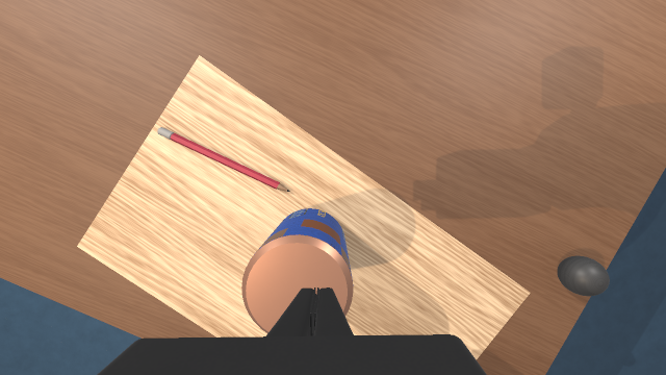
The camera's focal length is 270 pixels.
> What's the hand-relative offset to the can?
16 millimetres to the left, then 2 millimetres up, then 43 millimetres forward
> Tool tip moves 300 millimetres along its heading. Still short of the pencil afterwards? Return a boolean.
false
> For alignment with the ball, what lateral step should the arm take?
244 millimetres to the right
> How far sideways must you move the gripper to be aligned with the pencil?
105 millimetres to the left
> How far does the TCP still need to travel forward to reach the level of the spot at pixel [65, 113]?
149 millimetres
